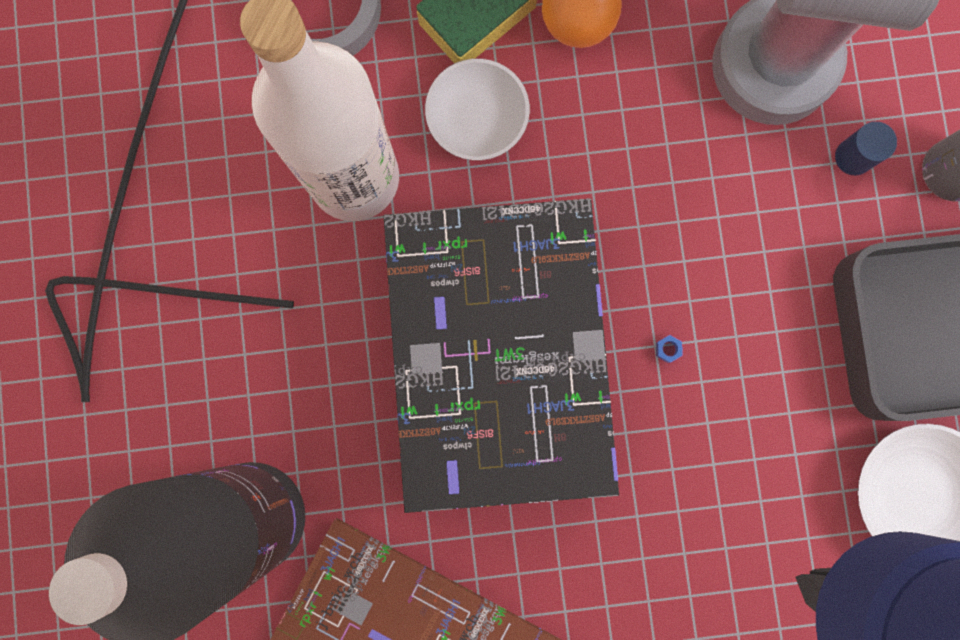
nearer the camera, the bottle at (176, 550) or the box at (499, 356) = The bottle.
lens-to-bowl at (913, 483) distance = 29 inches.
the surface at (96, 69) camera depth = 30 inches.
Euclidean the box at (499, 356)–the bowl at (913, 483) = 14 inches.
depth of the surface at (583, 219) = 27 inches.
